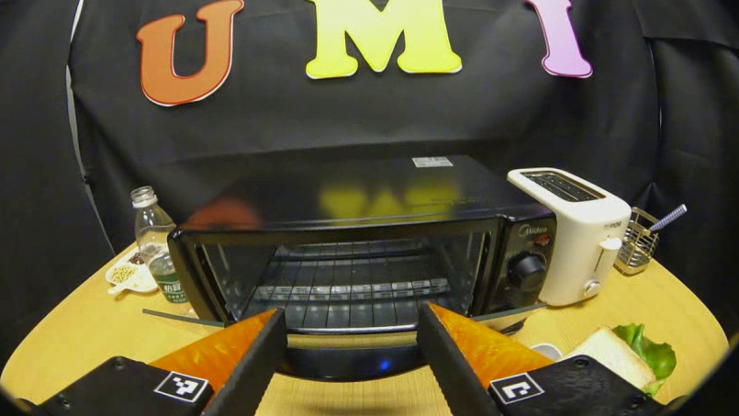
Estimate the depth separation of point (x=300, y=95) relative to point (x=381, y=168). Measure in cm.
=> 22.6 cm
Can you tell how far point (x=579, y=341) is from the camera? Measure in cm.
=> 24.3 cm
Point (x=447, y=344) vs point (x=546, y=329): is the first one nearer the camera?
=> Yes
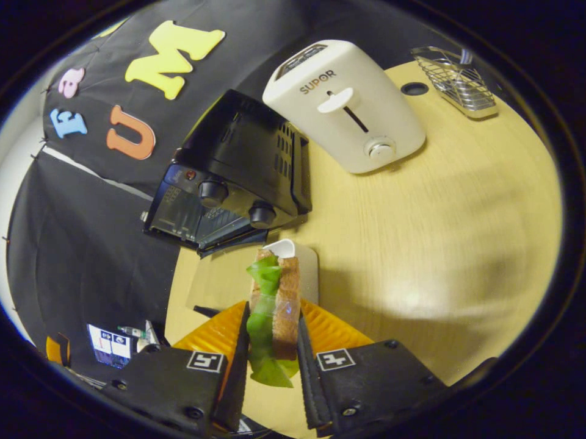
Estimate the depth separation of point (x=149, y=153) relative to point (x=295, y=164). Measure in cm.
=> 40.5 cm
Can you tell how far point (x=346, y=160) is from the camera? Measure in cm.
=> 20.4 cm
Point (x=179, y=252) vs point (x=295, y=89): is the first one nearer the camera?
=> No
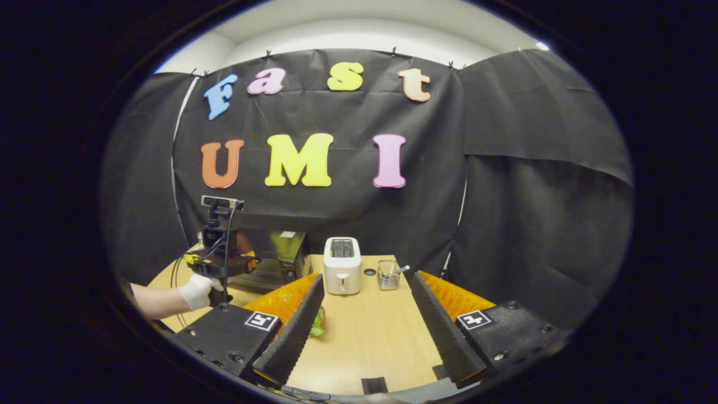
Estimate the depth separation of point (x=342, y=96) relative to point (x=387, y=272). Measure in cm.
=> 19.7 cm
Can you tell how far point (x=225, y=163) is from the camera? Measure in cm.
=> 76.8 cm
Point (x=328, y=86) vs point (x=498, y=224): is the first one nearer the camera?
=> No
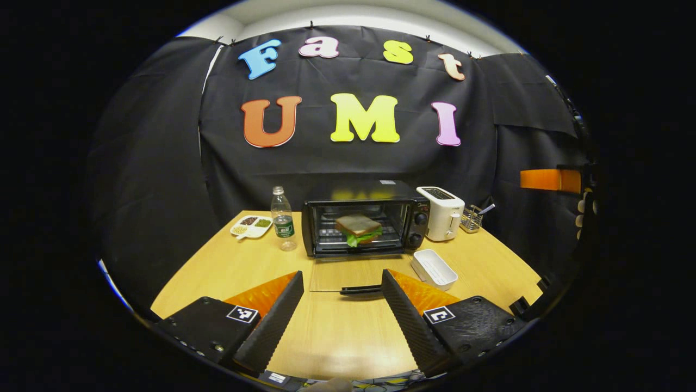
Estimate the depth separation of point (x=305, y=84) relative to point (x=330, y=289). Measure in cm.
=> 29.7 cm
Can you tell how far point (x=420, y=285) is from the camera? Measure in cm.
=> 10.8 cm
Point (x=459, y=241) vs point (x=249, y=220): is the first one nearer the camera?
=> Yes
